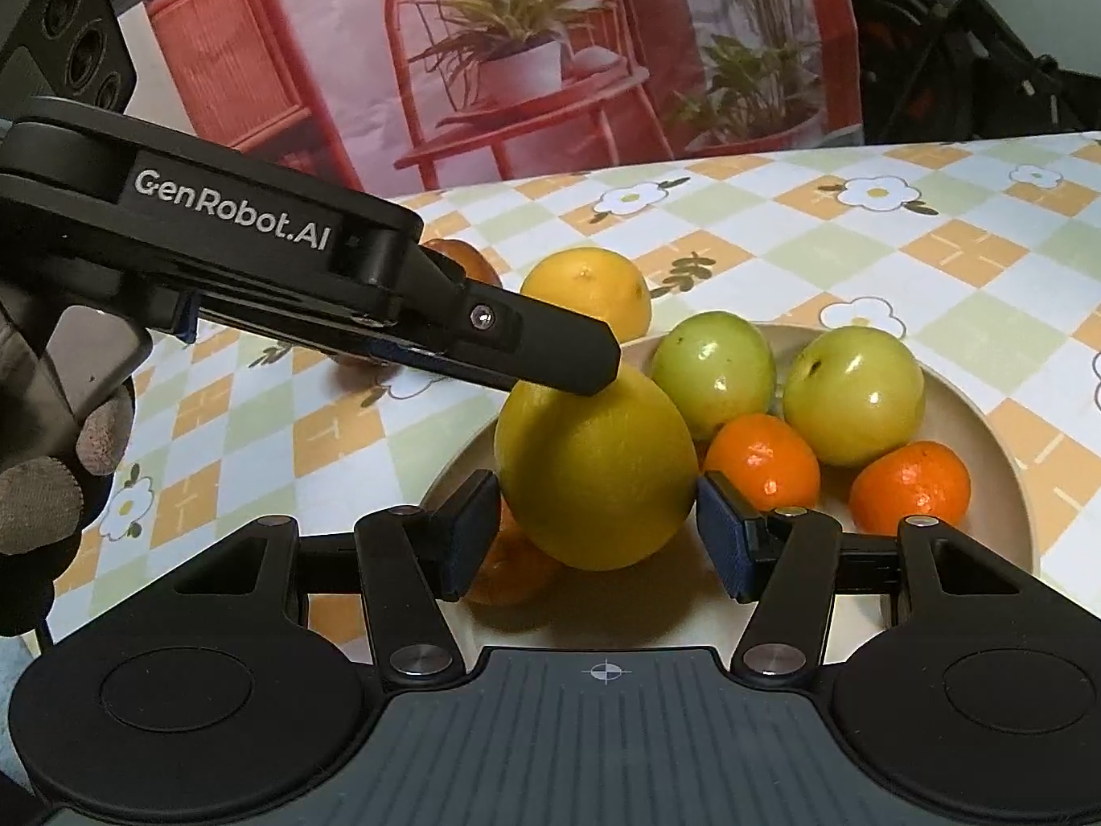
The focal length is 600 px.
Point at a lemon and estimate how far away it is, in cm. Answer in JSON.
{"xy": [597, 475], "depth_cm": 12.5}
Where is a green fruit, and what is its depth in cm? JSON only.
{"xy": [856, 388], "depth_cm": 16.7}
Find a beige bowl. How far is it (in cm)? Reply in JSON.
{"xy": [659, 602], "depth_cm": 17.1}
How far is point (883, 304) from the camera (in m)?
0.26
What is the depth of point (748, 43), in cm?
101.8
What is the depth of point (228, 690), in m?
0.04
